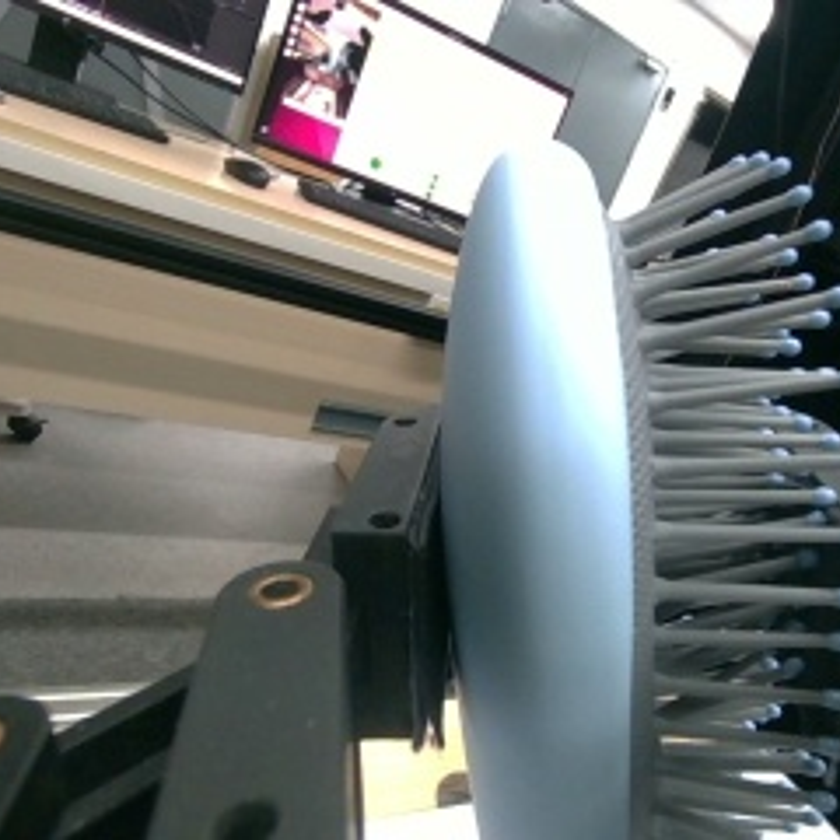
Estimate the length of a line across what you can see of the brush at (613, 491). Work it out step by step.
Real span ≈ 4.4 cm
Endpoints: (442, 491), (831, 491)
Span in the image = 831 - 442 = 389 px
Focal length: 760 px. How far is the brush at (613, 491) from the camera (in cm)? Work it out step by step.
Depth = focal length · real span / span in the image = 760 · 4.4 / 389 = 8.6 cm
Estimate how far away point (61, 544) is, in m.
1.422
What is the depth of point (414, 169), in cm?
165.6
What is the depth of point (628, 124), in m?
4.756
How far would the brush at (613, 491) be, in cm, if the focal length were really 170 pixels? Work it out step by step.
Depth = focal length · real span / span in the image = 170 · 4.4 / 389 = 1.9 cm
